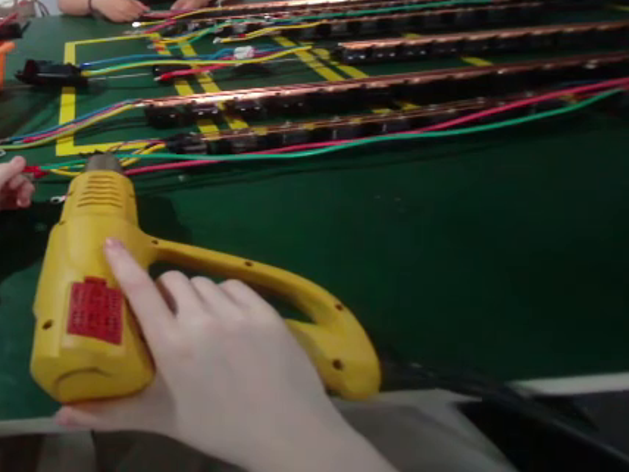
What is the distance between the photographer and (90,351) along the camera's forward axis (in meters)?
0.240

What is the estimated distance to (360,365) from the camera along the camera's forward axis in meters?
0.313

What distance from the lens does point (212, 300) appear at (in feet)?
0.944

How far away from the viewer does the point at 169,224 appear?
0.418 meters

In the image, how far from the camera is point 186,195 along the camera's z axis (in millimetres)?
442

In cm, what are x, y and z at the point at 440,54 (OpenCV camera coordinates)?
(19.4, -35.3, 77.0)

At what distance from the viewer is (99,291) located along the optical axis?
10.18 inches

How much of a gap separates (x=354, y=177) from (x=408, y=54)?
411mm

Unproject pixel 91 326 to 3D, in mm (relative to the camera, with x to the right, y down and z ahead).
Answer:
(-107, 65, 247)

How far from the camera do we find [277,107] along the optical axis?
59.2 centimetres

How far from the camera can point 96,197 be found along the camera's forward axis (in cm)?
33.0

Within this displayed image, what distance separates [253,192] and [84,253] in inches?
7.82

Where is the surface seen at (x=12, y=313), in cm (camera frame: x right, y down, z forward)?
(-20.1, 8.3, 32.0)

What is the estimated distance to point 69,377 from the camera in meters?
0.241
